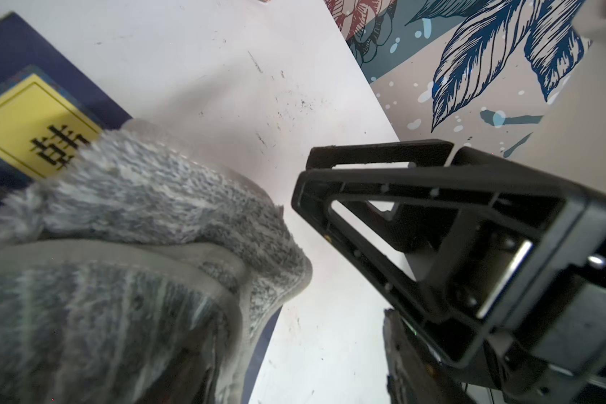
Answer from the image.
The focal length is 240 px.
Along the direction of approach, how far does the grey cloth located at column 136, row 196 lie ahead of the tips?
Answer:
0.019 m.
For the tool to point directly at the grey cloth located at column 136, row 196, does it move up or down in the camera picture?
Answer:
Up.
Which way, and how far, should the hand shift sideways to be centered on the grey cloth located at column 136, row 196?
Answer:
Left by 0.064 m.
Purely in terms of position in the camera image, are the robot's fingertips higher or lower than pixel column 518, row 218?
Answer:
Lower.
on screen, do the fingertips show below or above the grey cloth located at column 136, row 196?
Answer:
Below.
